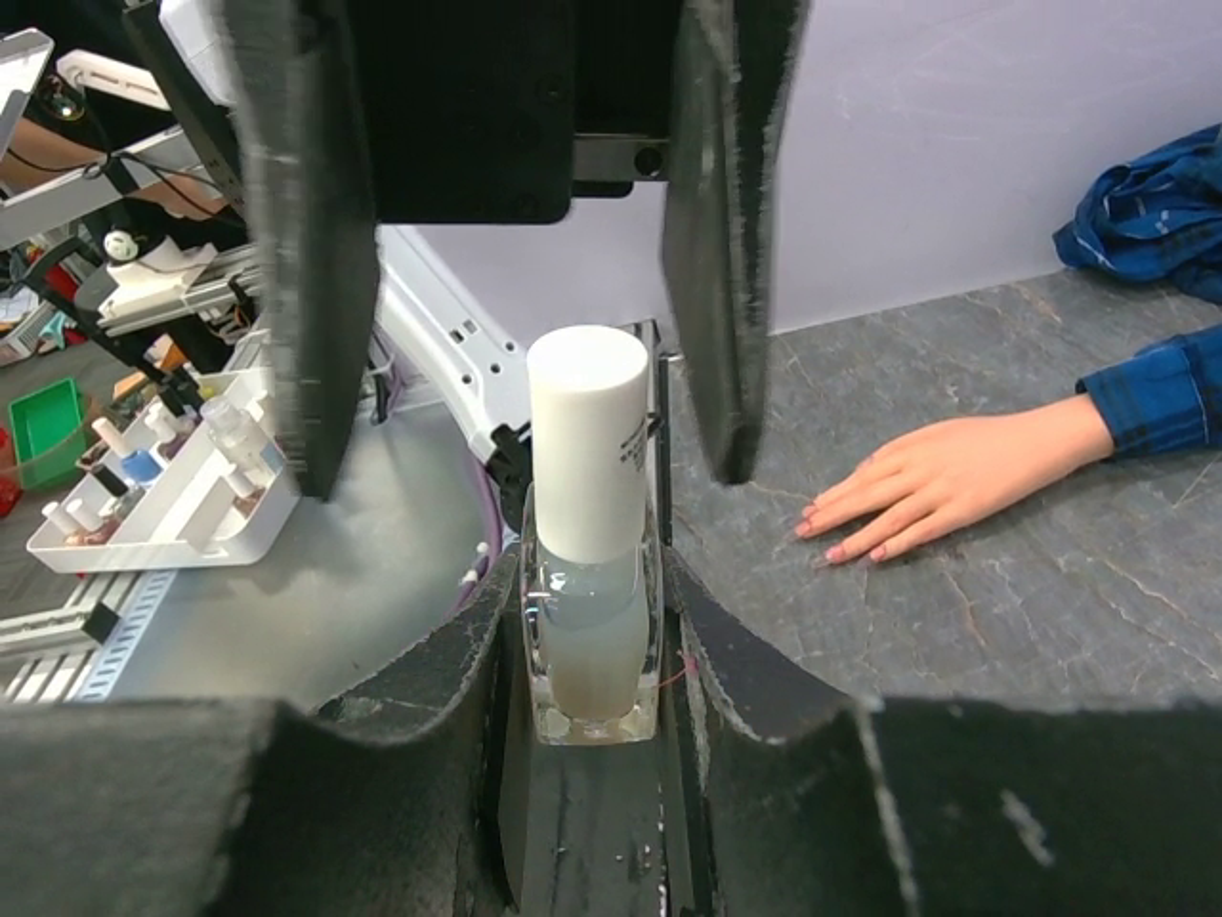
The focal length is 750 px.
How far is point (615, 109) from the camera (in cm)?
15.5
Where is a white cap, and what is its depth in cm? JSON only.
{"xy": [587, 371], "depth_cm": 9.2}
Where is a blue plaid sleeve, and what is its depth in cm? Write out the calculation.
Location: (1156, 400)
Edges: (1148, 347), (1160, 452)
Span in the image = sqrt((1160 - 1148)^2 + (452 - 347)^2) = 106 px
Actual span: about 6.5 cm
Distance = focal length * actual span / span in the image = 750 * 6.5 / 106 = 46.0 cm
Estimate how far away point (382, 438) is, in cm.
76.3
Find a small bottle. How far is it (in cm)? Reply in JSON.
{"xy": [138, 463], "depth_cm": 76.9}
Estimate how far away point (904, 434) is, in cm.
56.1
